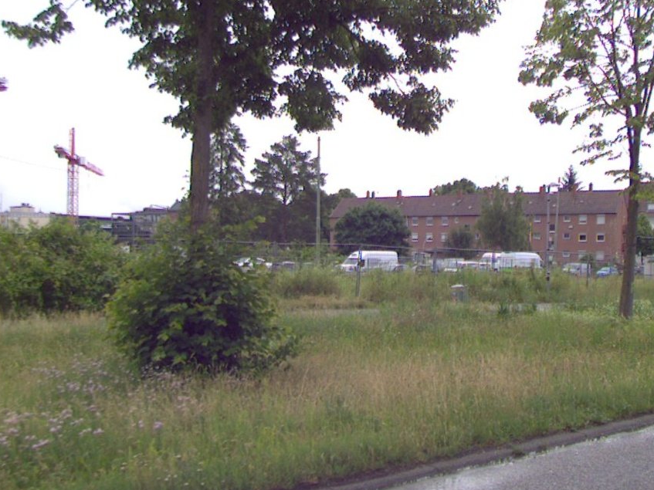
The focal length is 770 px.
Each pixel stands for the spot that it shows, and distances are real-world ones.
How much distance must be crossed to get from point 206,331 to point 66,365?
187cm

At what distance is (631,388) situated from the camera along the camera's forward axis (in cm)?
852

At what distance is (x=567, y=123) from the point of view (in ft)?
58.5

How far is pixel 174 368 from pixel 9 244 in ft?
37.9

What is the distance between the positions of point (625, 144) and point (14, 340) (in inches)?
479

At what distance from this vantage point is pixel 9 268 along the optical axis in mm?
18103

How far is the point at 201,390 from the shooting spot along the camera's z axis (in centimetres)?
792

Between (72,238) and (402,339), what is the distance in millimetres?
9554

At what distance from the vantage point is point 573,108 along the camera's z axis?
57.7 feet

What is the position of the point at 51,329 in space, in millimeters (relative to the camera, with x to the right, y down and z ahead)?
(-4409, 1299, 12311)

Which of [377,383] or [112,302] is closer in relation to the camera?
[377,383]

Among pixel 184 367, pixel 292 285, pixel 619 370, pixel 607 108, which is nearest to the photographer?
pixel 184 367

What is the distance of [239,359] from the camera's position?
9.53 meters

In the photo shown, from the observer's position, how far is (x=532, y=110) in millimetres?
18969

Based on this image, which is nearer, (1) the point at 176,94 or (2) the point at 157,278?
(2) the point at 157,278

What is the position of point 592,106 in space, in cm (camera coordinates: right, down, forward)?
(529, -264, 1527)

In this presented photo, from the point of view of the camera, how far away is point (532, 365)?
886cm

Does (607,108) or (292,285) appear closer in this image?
(607,108)

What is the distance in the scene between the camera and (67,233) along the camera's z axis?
19395 millimetres

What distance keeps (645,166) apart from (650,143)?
52cm

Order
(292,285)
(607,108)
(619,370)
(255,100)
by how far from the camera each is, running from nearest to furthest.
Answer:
(619,370) → (255,100) → (607,108) → (292,285)

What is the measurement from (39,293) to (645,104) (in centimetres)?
1379

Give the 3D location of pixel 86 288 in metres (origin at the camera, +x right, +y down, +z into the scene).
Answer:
(-5.61, 0.98, 17.94)
